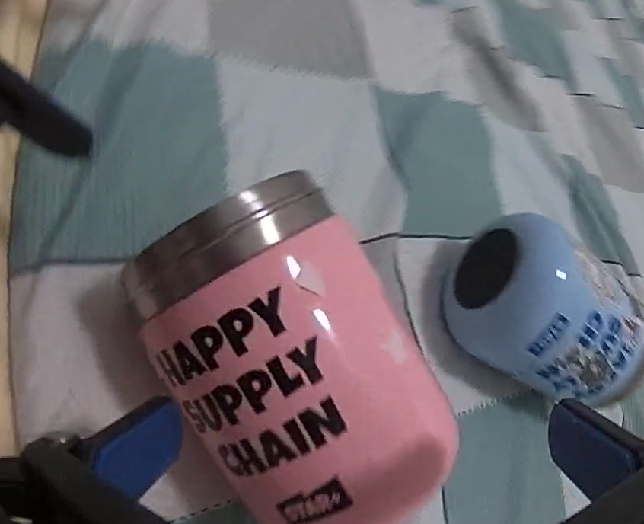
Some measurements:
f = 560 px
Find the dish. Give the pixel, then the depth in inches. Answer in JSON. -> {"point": null, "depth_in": null}
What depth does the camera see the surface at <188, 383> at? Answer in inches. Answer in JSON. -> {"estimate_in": 6.6}
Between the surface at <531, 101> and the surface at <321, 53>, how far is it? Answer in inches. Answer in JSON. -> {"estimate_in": 8.7}
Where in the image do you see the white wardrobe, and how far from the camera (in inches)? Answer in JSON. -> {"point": null, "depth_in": null}
